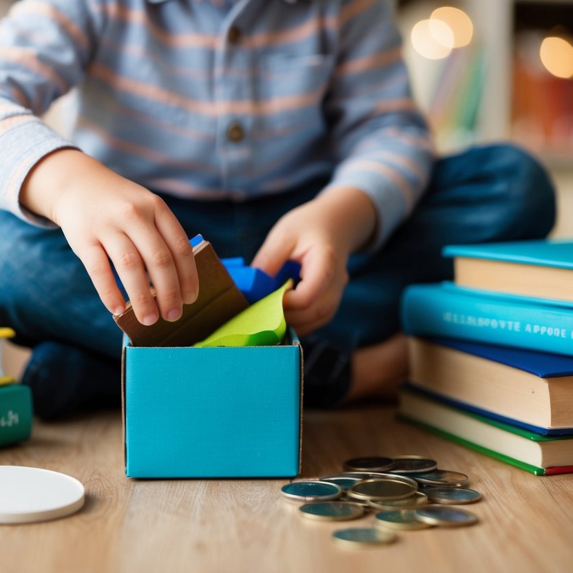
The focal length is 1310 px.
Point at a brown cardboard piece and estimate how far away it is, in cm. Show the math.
Pixel: (196, 313)
Endpoints: (133, 344), (231, 279)
Span in the image = √((231 - 133)² + (344 - 279)²) = 118 px
Physical span ≈ 6.7 cm
Distance = focal length · physical span / span in the image = 1310 · 6.7 / 118 = 74.4 cm
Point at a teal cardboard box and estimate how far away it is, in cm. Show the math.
Pixel: (213, 411)
Endpoints: (122, 412), (301, 408)
Span in the image = √((301 - 122)² + (412 - 408)²) = 179 px
Physical span ≈ 9.8 cm
Distance = focal length · physical span / span in the image = 1310 · 9.8 / 179 = 71.7 cm
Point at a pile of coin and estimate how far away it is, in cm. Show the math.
Pixel: (386, 495)
Endpoints: (282, 494), (481, 495)
Span in the image = √((481 - 282)² + (495 - 494)²) = 199 px
Physical span ≈ 10.5 cm
Distance = focal length · physical span / span in the image = 1310 · 10.5 / 199 = 69.1 cm
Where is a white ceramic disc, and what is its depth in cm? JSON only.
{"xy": [5, 494], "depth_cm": 68.0}
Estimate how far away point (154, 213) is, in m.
0.72
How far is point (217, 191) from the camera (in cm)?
100.1
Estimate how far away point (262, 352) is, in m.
0.71
